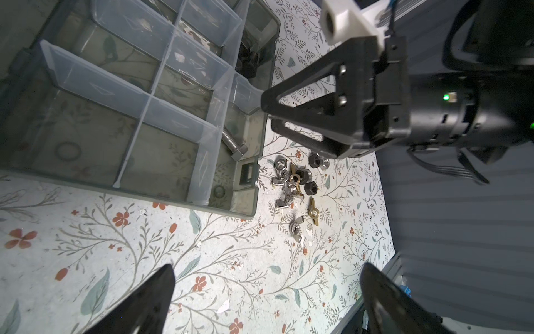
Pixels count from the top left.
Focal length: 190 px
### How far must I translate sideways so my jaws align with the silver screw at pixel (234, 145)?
About 41 millimeters to the left, I think.

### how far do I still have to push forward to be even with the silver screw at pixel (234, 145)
173 millimeters ahead.

